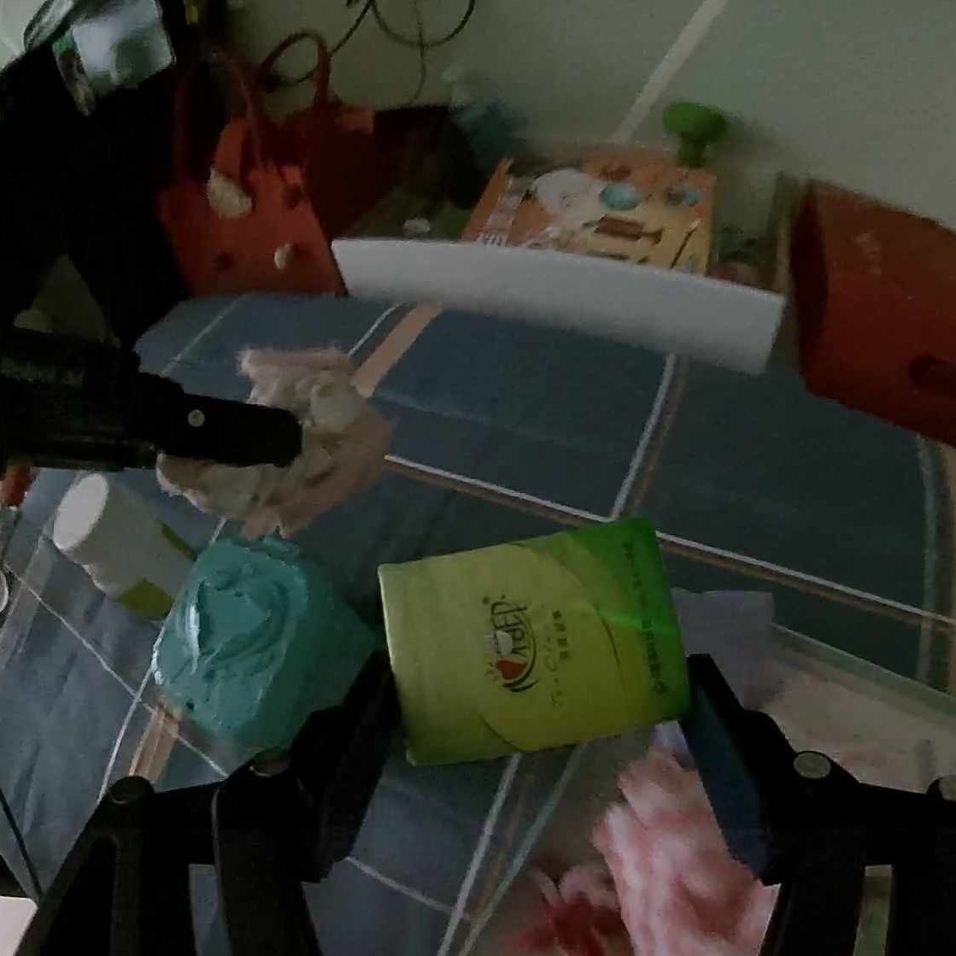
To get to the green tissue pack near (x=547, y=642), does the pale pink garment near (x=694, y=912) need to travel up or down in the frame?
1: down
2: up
2
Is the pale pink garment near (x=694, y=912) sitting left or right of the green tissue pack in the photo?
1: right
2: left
1
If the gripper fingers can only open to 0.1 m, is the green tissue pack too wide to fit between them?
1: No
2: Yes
1
